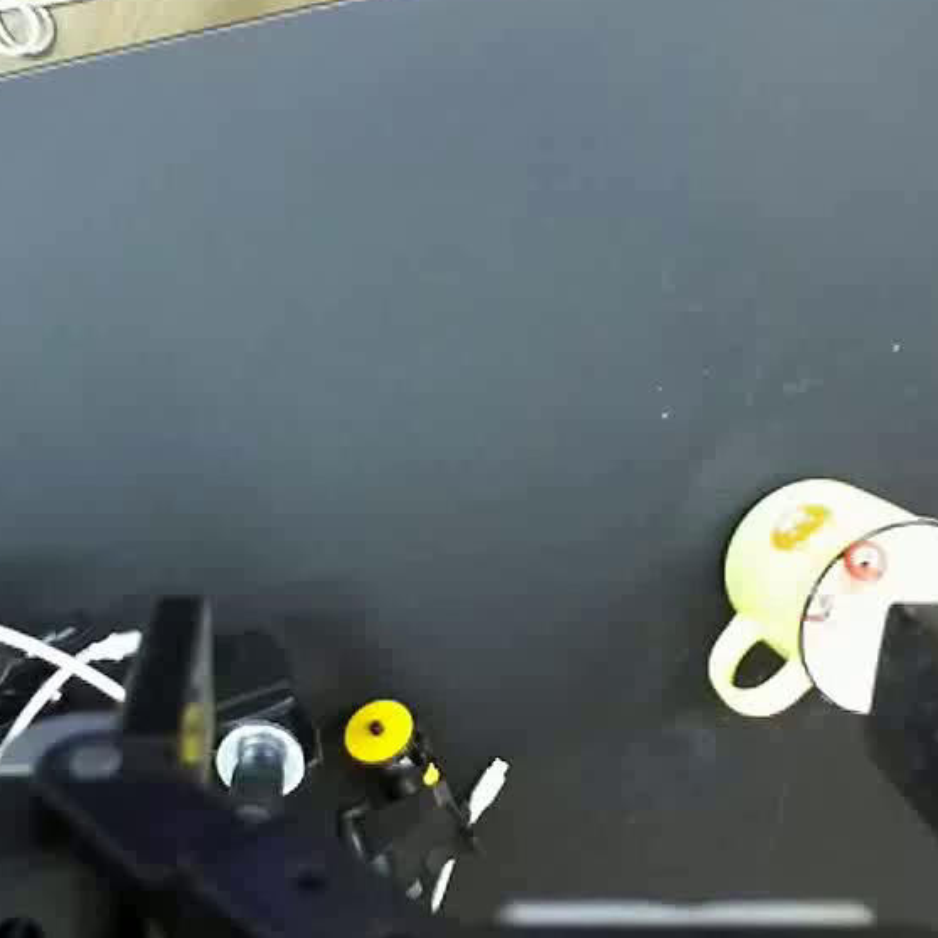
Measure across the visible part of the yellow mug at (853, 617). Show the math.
Real size ≈ 10.4 cm
Edge pixels: (840, 704), (873, 495)
Size in pixels = sqrt((873 - 840)^2 + (704 - 495)^2) = 212 px
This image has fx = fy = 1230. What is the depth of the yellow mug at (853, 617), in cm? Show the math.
Distance from the camera = focal length * real size / size in pixels = 1230 * 10.4 / 212 = 60.3 cm
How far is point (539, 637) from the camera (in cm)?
62.3
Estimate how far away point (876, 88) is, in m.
0.565
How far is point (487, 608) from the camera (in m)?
0.614
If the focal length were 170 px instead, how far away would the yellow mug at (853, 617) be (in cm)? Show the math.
Distance from the camera = focal length * real size / size in pixels = 170 * 10.4 / 212 = 8.3 cm
